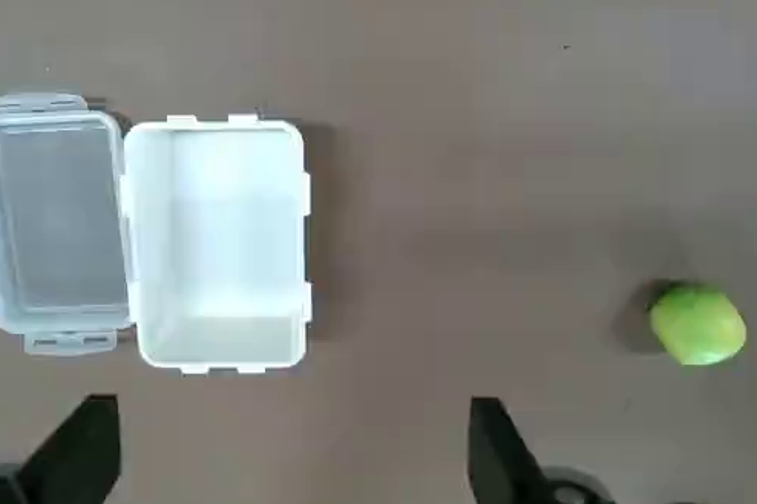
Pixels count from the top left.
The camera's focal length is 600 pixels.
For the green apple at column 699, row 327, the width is 7.5 centimeters.
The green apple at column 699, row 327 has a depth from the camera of 56.9 centimeters.
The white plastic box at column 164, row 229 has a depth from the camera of 58.5 centimeters.
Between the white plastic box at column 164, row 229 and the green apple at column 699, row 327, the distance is 52.8 centimeters.
